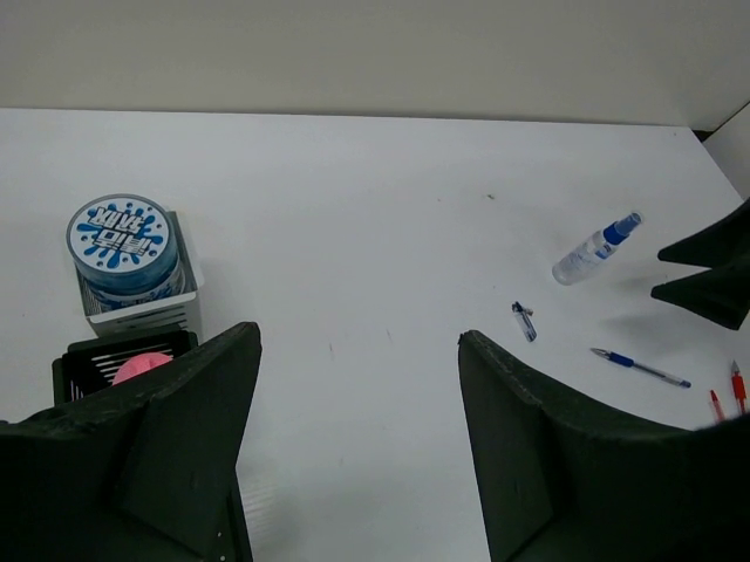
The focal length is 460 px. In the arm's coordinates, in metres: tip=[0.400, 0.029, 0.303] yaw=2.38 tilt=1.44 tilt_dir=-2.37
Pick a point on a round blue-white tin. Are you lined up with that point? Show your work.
Round blue-white tin: at (121, 234)
Going straight down, the gripper lands at: (276, 477)
Error right in the picture ≈ -0.127 m
Error up in the picture ≈ 0.120 m
Picture right, in the arm's axes = (cos(yaw), sin(yaw)) = (cos(2.38), sin(2.38)) = (-0.724, 0.690)
Picture up, in the arm's axes = (-sin(yaw), cos(yaw)) = (-0.690, -0.724)
Move = error right * picture right + error up * picture up = -0.127 * (-0.724, 0.690) + 0.120 * (-0.690, -0.724) = (0.009, -0.175) m
Goal = tip + move = (0.400, 0.029) + (0.009, -0.175) = (0.409, -0.146) m
Length of the move = sqrt(0.009^2 + (-0.175)^2) = 0.175 m
Lined up (within 0.02 m)? 0.175 >= 0.02, so no
